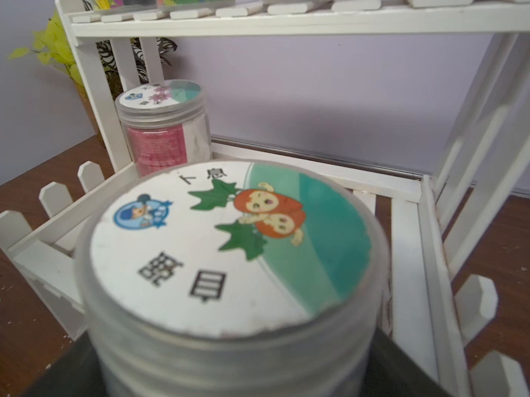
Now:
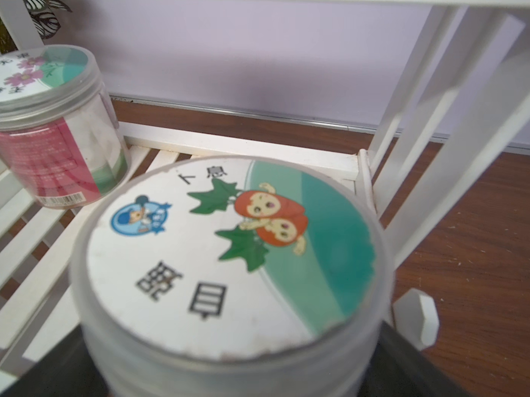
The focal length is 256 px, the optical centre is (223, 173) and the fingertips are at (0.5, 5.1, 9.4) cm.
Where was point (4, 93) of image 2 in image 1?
[150, 104]
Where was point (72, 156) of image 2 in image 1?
[180, 154]
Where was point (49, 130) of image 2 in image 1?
[171, 132]
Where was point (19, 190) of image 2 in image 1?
[134, 180]
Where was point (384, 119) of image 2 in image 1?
[447, 145]
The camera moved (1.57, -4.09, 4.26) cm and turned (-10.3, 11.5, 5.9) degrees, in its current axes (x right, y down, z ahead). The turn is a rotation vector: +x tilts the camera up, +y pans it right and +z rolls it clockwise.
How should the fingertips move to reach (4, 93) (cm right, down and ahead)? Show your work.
Match in image 1: (150, 104)
Lens distortion: small
Without the rotation = (150, 104) rotated by (10.3, -11.5, -5.9) degrees = (72, 55)
Shift in x = 72 - 4 = 68 px
Pixels from centre = 72 - 223 = -151 px
Depth = (focal length · move right - pixels from centre · move ahead) / shift = (256 · 1.57 - (-151) · 4.26) / 68 = (401.92 - (-643.26)) / 68 = 1045.18 / 68 = 15.4 cm
Right of the camera ≈ -13.3 cm
Down from the camera ≈ -4.5 cm
From the fingertips = (right, down, depth) - fingertips = (-13.3, -4.5, 15.4) - (0.5, 5.1, 9.4) = (-13.8, -9.6, 6.0) cm
Between the fingers? no
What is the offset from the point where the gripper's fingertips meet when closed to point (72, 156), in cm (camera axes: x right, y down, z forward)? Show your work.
Match in image 1: (180, 154)
Lens distortion: small
Without the rotation = (180, 154) rotated by (10.3, -11.5, -5.9) degrees = (118, 112)
Shift in x = 118 - 72 = 46 px
Pixels from centre = 118 - 223 = -105 px
Depth = (focal length · move right - pixels from centre · move ahead) / shift = (256 · 1.57 - (-105) · 4.26) / 46 = (401.92 - (-447.3)) / 46 = 849.22 / 46 = 18.5 cm
Right of the camera = (x - centre x) · depth / focal length = (72 - 223) · 18.5 / 256 = -10.9 cm
Down from the camera = (y - centre y) · depth / focal length = (156 - 173) · 18.5 / 256 = -1.2 cm
From the fingertips = (right, down, depth) - fingertips = (-10.9, -1.2, 18.5) - (0.5, 5.1, 9.4) = (-11.4, -6.3, 9.1) cm
Between the fingers? no
